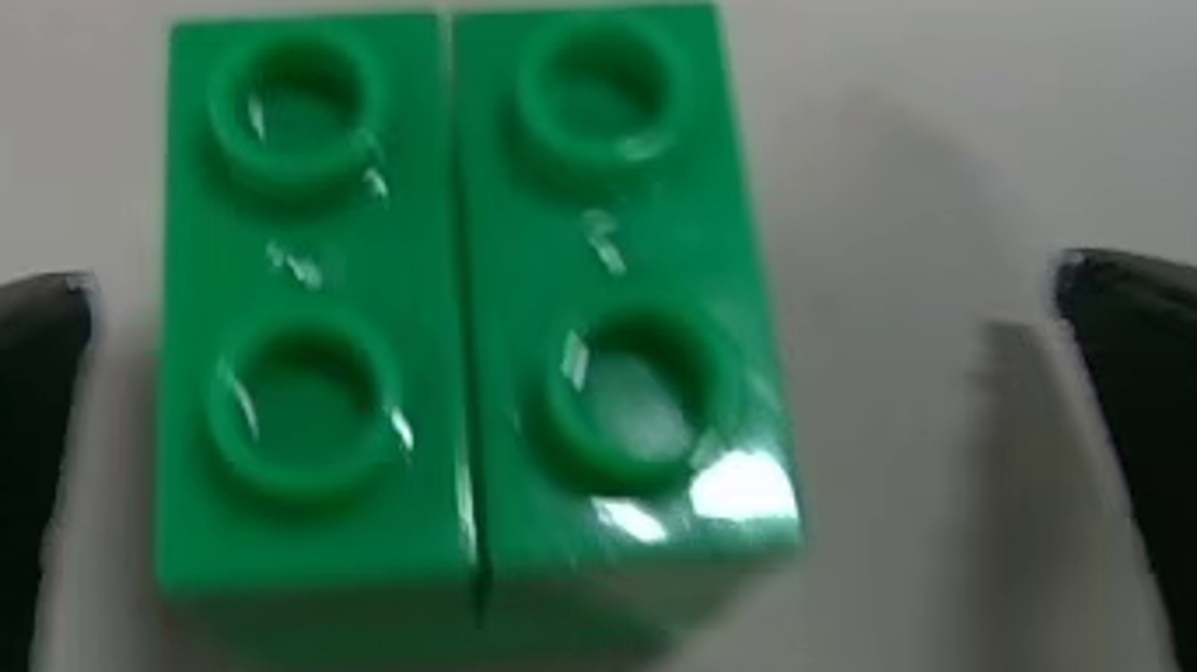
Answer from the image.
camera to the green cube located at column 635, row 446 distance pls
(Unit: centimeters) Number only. 8
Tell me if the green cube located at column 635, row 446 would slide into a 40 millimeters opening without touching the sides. yes
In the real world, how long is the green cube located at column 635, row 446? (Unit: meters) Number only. 0.04
